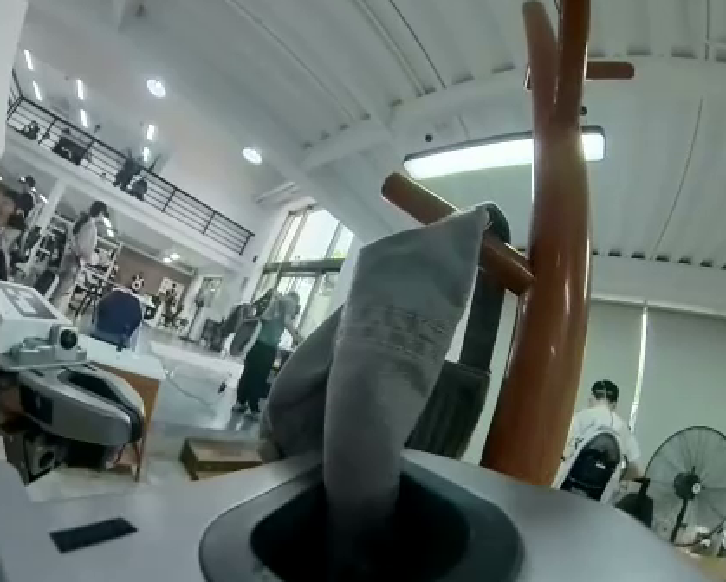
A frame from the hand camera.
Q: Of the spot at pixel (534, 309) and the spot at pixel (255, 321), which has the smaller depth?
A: The spot at pixel (534, 309).
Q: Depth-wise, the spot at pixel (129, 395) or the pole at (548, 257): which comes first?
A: The pole at (548, 257).
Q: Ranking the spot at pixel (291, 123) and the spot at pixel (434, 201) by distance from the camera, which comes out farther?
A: The spot at pixel (291, 123).
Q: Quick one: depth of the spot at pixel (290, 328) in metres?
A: 2.822 m.
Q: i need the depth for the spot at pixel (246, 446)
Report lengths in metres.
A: 2.030 m.
